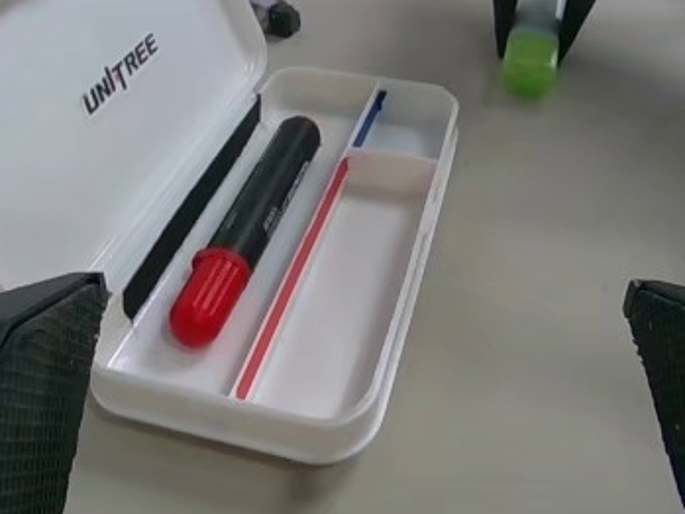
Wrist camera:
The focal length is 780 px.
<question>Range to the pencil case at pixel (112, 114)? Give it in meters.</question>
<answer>I'd estimate 0.234 m.</answer>
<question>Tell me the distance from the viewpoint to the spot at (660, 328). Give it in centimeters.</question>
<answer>The depth is 9.8 cm.</answer>
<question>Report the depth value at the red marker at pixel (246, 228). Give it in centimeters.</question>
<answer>It's roughly 25.0 cm from the lens.</answer>
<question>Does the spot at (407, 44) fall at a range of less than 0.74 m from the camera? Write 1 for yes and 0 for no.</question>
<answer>1</answer>
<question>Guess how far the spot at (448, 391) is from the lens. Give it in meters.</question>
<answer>Its depth is about 0.216 m.</answer>
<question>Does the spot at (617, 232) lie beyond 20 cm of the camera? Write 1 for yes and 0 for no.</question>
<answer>1</answer>
